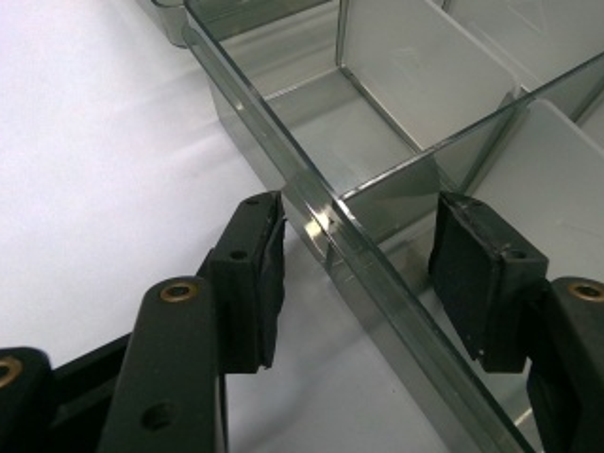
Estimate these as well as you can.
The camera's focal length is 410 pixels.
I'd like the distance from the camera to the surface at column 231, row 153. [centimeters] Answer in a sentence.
From the lens, the surface at column 231, row 153 is about 12.9 cm away.
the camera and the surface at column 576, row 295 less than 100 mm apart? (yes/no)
yes
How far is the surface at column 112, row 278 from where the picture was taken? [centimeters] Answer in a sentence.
The distance between the lens and the surface at column 112, row 278 is 11.1 cm.
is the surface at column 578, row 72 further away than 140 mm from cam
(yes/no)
no
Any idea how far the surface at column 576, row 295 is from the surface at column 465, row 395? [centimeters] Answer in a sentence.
The estimated distance from the surface at column 465, row 395 to the surface at column 576, row 295 is 2.2 cm.
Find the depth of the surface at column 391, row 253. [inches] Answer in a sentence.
The surface at column 391, row 253 lies at roughly 4.2 in from the camera.
